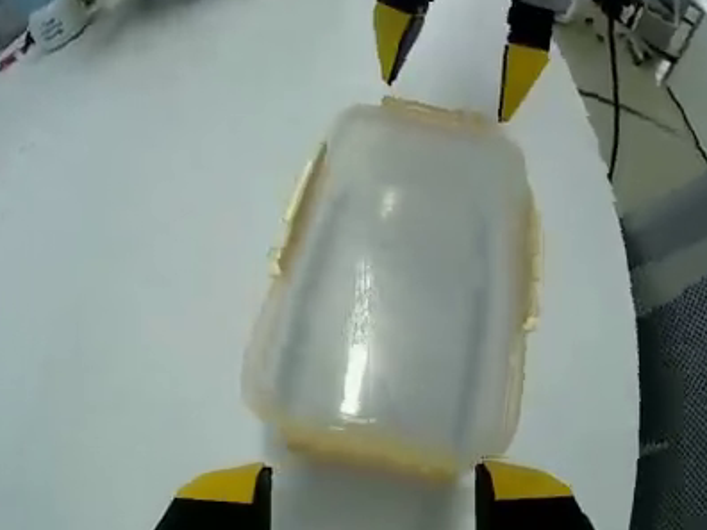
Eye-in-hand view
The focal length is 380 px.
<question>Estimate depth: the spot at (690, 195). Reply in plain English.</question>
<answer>The spot at (690, 195) has a depth from the camera of 0.199 meters.</answer>
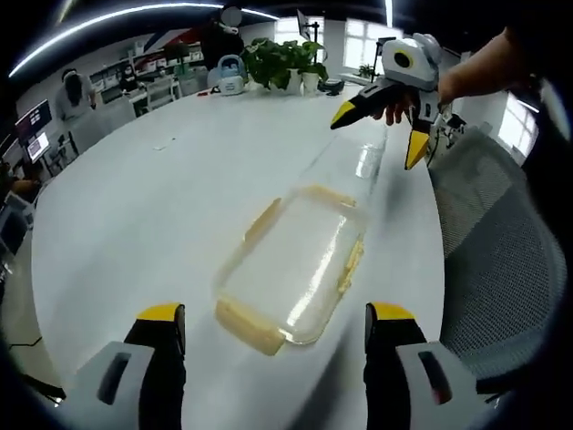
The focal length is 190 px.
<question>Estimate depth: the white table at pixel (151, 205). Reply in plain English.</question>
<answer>The white table at pixel (151, 205) has a depth from the camera of 0.243 meters.</answer>
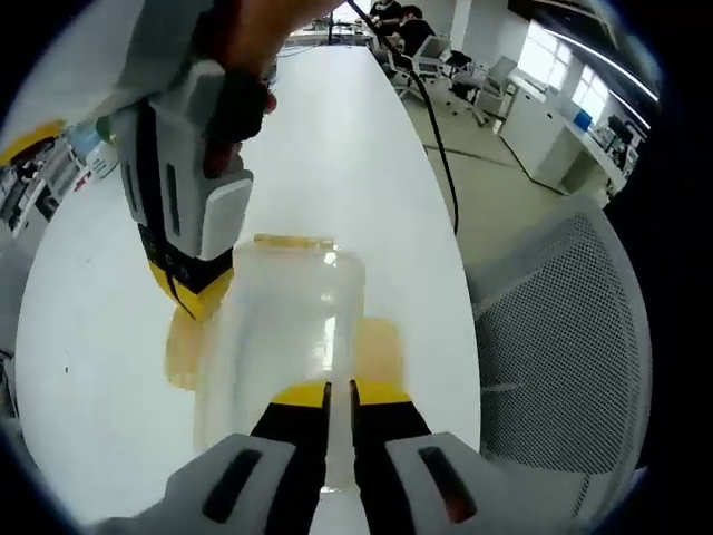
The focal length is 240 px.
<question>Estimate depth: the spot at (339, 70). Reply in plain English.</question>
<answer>The spot at (339, 70) has a depth from the camera of 0.623 meters.</answer>
